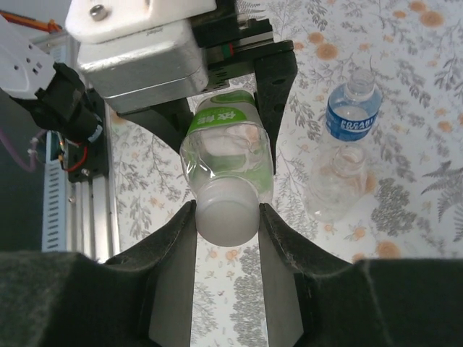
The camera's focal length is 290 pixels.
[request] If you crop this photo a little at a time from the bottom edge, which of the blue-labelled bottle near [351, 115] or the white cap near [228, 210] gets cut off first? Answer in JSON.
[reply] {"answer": "the white cap"}
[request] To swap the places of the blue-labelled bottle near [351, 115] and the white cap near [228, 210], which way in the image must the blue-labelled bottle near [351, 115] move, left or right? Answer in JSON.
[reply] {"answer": "left"}
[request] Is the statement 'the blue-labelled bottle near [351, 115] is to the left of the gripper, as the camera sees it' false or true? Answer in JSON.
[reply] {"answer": "false"}
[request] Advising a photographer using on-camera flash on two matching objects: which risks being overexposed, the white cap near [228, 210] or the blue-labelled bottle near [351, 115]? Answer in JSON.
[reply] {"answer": "the white cap"}
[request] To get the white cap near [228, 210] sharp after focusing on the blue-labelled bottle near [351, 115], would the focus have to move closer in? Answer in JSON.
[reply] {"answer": "yes"}
